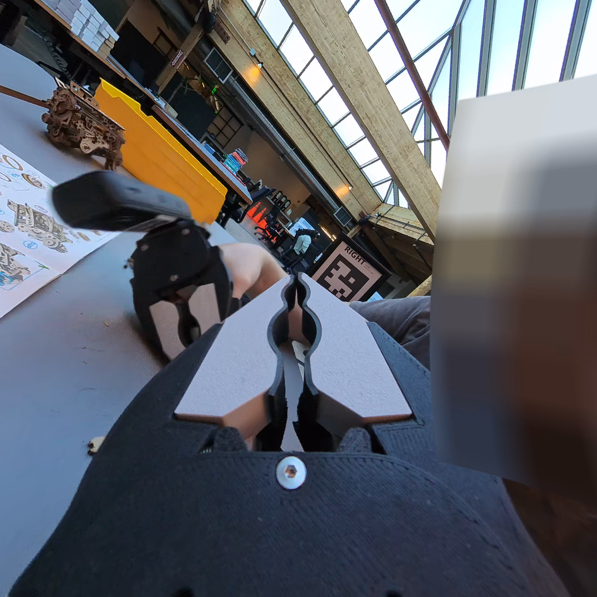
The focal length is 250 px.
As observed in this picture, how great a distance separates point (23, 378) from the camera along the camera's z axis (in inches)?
5.52

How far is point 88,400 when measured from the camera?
157 millimetres

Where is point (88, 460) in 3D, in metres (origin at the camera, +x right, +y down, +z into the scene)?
(-0.114, 0.088, 0.136)

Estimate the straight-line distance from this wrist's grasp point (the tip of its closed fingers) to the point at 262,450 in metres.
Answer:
0.181

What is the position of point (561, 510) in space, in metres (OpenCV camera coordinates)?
(0.255, 0.206, 0.243)

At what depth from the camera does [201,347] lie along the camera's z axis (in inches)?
3.35

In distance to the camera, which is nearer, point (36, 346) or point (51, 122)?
point (36, 346)

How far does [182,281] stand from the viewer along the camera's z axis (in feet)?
0.722

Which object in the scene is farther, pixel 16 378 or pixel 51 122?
pixel 51 122

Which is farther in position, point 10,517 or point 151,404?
point 10,517

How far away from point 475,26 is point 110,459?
7757 millimetres

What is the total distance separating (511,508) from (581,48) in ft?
21.543

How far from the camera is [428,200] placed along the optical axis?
193.34 inches

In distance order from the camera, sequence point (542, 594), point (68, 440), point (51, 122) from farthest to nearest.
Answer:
point (51, 122) → point (68, 440) → point (542, 594)

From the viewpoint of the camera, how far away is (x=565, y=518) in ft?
0.783

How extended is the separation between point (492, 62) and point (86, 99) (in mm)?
7189

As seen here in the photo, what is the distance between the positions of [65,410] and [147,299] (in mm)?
101

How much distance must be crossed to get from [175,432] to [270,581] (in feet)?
0.118

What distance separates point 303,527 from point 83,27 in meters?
3.708

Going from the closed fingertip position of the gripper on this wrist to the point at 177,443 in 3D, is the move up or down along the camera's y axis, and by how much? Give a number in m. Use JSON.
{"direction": "down", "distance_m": 0.048}

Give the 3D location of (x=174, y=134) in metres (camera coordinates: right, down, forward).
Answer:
(-0.781, -1.032, 1.578)

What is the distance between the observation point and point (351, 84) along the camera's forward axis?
3812 millimetres

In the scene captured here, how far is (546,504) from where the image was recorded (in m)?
0.252

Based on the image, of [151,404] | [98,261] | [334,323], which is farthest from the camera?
[98,261]

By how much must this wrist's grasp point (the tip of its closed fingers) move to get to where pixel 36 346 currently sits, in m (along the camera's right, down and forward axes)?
(-0.163, 0.045, 0.004)

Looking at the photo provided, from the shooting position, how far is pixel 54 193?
0.464ft

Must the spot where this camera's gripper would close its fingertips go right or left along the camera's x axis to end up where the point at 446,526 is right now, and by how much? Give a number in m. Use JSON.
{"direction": "right", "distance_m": 0.026}
